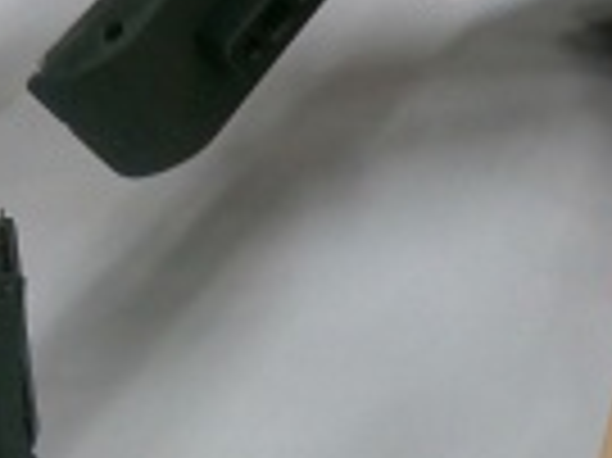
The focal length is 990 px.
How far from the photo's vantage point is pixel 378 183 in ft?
0.810

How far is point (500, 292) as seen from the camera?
22.2 cm

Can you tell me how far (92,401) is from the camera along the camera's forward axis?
0.192m

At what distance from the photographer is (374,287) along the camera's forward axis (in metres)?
0.220

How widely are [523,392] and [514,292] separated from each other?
29 mm

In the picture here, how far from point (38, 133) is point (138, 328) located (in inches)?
2.79

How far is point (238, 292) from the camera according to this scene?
0.710 feet

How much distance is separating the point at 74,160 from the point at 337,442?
0.101 m

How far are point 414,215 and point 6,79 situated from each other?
114mm

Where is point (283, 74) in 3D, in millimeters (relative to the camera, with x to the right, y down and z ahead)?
(-6, -43, 280)

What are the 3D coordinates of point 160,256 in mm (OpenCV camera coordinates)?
(-32, 6, 222)

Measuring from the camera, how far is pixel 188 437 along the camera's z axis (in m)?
0.187

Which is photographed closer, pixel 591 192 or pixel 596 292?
pixel 596 292

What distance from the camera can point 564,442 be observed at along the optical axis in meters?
0.193

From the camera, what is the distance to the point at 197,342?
0.205 meters

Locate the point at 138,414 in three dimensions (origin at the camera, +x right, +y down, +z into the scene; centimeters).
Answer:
(-3.2, 3.5, 19.0)

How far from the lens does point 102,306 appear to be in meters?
0.211

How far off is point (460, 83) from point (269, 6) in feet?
0.512
